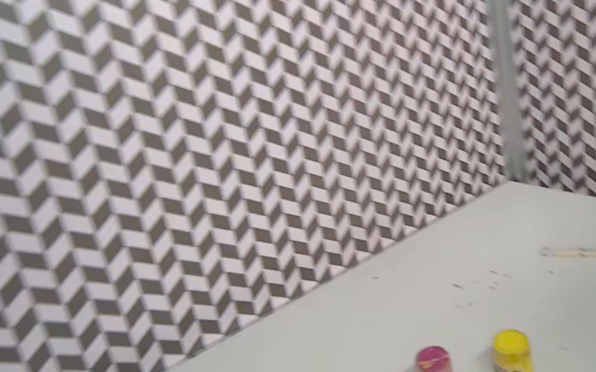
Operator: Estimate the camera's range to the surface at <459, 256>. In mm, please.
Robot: 651 mm.
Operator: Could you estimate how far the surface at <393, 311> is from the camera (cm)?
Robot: 58.0 cm.
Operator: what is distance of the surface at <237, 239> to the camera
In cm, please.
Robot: 63.8 cm.
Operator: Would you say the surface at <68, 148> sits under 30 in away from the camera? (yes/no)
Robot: Yes.
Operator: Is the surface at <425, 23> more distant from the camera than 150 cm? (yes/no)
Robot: No.
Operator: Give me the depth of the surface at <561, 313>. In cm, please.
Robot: 49.1 cm.
